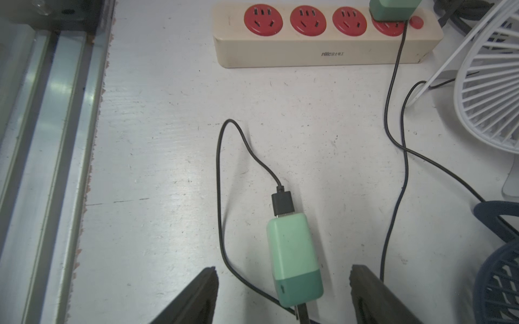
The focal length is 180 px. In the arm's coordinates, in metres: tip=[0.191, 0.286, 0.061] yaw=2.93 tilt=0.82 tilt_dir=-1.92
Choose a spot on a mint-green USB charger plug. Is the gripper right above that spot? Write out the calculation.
Mint-green USB charger plug: at (292, 252)
Where the gripper would land: (276, 269)
Error right in the image: about 0.010 m
Error up in the image: about 0.008 m
Image right, in the arm's axes = (cos(yaw), sin(yaw)) = (cos(2.93), sin(2.93)) = (-0.978, 0.210)
Image up, in the arm's axes = (-sin(yaw), cos(yaw)) = (-0.210, -0.978)
Move = error right * image right + error up * image up = 0.010 * (-0.978, 0.210) + 0.008 * (-0.210, -0.978) = (-0.011, -0.006) m
Goal = tip + move = (0.191, 0.286) + (-0.011, -0.006) = (0.180, 0.280) m
Distance to move = sqrt((-0.011)^2 + (-0.006)^2) = 0.013 m
Lined up (within 0.02 m)? 0.013 < 0.02, so yes
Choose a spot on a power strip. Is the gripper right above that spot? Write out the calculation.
Power strip: at (309, 53)
Where the gripper would land: (276, 269)
Error right in the image: about 0.036 m
Error up in the image: about 0.183 m
Image right, in the arm's axes = (cos(yaw), sin(yaw)) = (cos(2.93), sin(2.93)) = (-0.978, 0.210)
Image up, in the arm's axes = (-sin(yaw), cos(yaw)) = (-0.210, -0.978)
Move = error right * image right + error up * image up = 0.036 * (-0.978, 0.210) + 0.183 * (-0.210, -0.978) = (-0.074, -0.171) m
Goal = tip + move = (0.191, 0.286) + (-0.074, -0.171) = (0.117, 0.115) m
Distance to move = sqrt((-0.074)^2 + (-0.171)^2) = 0.186 m
Lined up (within 0.02 m)? 0.186 >= 0.02, so no
